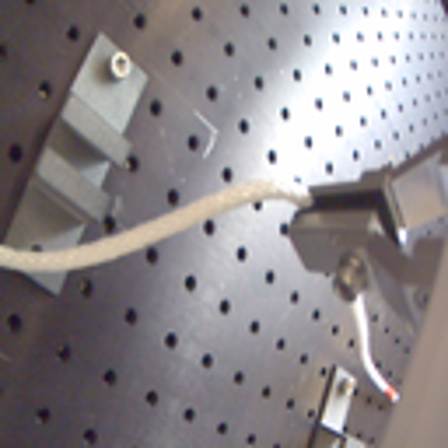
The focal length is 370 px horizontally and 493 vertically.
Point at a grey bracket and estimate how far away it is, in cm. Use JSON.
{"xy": [64, 194], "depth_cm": 12.4}
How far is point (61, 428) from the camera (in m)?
0.15
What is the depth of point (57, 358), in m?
0.15
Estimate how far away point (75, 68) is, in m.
0.15
